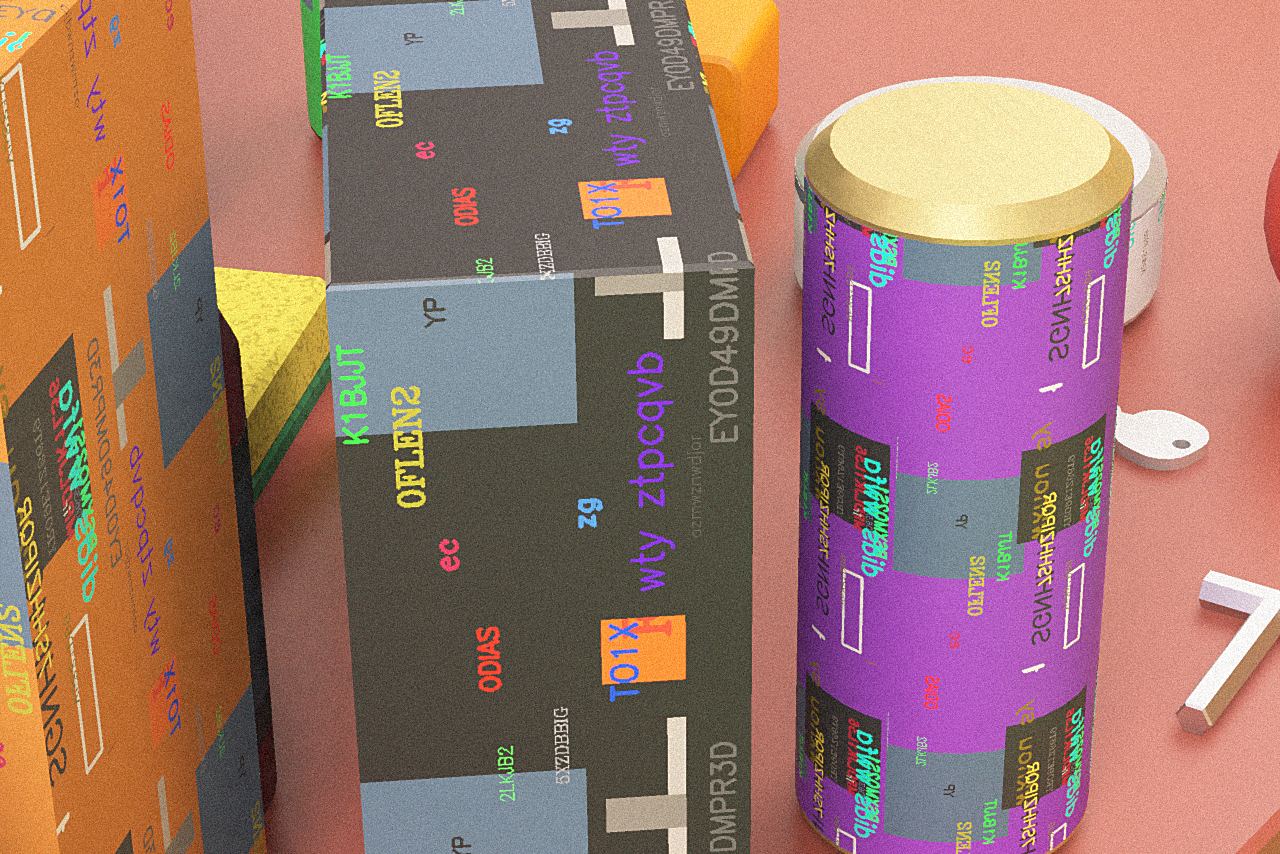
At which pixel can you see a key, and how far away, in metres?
[1160,439], 0.698 metres

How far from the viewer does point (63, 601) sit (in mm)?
447

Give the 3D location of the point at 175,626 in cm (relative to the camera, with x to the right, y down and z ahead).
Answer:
(-7.0, 3.0, 49.0)

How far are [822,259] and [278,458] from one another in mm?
205

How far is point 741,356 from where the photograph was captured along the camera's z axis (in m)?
0.452

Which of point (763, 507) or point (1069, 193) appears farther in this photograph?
point (763, 507)

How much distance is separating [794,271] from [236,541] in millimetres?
273

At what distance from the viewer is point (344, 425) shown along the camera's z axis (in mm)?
452

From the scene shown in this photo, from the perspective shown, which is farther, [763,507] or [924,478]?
[763,507]

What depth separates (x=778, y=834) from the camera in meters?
0.589

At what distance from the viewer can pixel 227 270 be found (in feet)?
2.374

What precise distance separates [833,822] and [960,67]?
33.8 cm

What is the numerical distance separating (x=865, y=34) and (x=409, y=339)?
0.459m

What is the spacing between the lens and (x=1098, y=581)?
557 millimetres

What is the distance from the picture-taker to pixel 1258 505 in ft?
2.233

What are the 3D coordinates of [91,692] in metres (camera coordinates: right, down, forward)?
(-0.077, 0.037, 0.461)

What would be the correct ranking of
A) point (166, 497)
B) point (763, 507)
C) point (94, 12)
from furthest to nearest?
point (763, 507), point (166, 497), point (94, 12)

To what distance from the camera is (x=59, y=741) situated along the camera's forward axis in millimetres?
452
